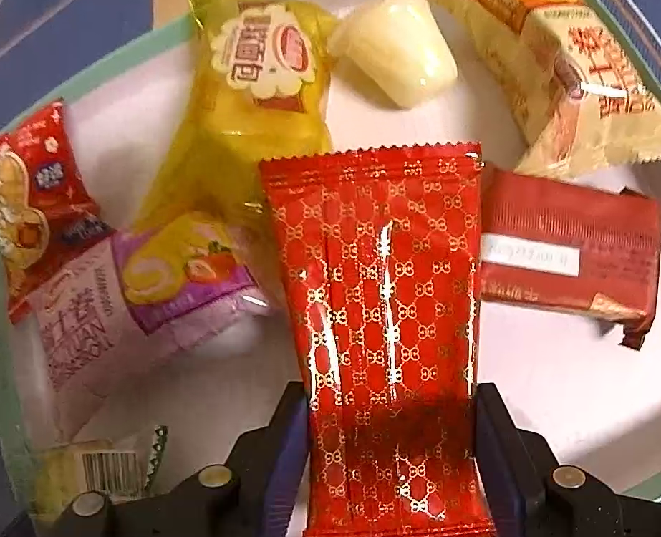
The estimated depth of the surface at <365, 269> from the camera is 4.3 inches.
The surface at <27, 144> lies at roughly 6.0 inches from the camera.
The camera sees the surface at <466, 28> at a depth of 5.8 inches.
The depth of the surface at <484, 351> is 5.5 inches.
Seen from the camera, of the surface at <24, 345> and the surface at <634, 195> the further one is the surface at <24, 345>.
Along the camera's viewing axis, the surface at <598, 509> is 2.3 inches out.
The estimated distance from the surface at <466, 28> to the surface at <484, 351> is 4.8 inches.
